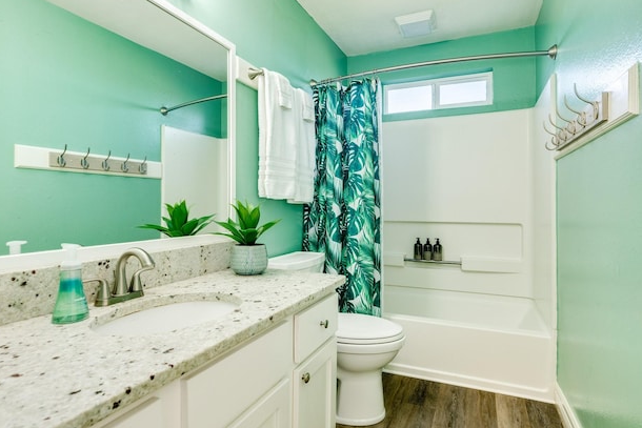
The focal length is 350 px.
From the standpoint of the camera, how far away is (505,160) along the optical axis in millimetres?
2684

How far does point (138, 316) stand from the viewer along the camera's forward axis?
39.9 inches

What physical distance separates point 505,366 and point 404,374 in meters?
0.60

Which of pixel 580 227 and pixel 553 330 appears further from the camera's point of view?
pixel 553 330

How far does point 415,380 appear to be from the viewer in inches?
85.3

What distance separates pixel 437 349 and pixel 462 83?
217 centimetres

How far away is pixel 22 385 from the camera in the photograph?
0.55 metres

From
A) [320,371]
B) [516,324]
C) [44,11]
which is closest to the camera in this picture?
[44,11]

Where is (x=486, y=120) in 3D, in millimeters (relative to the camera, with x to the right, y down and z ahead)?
(1321, -746, 2739)

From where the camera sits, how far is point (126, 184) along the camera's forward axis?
3.77 ft

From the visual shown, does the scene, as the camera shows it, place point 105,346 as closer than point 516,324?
Yes

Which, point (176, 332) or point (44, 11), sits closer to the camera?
point (176, 332)

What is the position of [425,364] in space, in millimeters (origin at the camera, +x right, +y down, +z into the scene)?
(665, 956, 2177)

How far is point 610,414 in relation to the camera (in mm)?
1145

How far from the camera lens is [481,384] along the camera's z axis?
2.05m

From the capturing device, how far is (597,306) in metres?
1.28

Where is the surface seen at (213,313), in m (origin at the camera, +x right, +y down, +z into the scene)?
(-0.35, 0.32, 1.12)

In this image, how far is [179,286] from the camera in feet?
4.01

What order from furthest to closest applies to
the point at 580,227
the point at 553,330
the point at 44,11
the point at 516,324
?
the point at 516,324, the point at 553,330, the point at 580,227, the point at 44,11

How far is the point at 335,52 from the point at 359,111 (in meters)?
1.06

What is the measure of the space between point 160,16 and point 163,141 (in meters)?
0.48

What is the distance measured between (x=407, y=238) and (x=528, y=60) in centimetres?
168

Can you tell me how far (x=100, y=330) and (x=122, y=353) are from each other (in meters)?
0.29
